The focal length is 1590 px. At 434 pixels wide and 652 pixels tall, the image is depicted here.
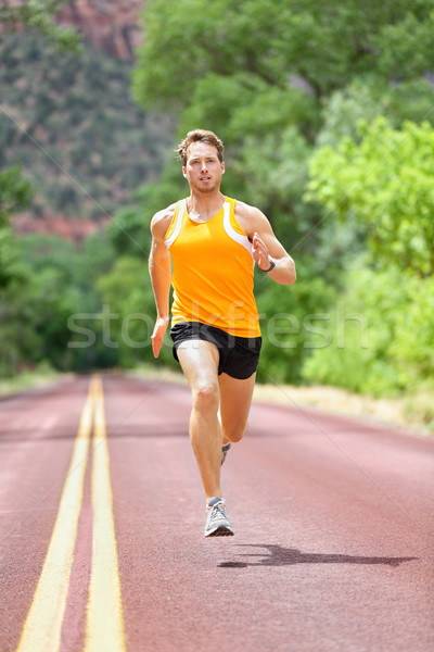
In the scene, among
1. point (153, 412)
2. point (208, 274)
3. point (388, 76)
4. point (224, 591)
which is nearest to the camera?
point (224, 591)

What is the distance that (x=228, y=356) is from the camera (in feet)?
31.9

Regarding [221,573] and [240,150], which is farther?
[240,150]

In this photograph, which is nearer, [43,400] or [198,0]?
[43,400]

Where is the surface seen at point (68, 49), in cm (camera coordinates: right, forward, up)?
(-387, 4159, 722)

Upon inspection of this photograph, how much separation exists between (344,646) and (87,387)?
69186 mm

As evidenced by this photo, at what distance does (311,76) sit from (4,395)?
63.0ft

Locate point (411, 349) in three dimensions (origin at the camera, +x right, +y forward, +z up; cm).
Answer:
(347, 2836, -42)

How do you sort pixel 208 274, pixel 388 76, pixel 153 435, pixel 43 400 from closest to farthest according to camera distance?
pixel 208 274
pixel 153 435
pixel 43 400
pixel 388 76

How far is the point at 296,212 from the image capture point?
61.2 meters

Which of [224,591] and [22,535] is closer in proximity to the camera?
[224,591]

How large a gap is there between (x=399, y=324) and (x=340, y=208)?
346 centimetres

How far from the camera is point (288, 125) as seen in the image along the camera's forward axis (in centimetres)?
6166

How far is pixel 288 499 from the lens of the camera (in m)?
12.8

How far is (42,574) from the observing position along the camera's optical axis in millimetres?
8375

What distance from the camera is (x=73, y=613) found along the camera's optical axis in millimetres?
6977

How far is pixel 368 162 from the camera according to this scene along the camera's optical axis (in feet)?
95.1

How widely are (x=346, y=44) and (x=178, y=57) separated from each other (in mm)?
11105

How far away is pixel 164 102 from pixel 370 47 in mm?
16069

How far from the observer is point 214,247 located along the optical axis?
944 cm

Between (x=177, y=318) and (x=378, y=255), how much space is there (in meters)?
22.7

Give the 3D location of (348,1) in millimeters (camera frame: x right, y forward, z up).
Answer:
(5148, 62094, 12647)

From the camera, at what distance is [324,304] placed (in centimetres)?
5803
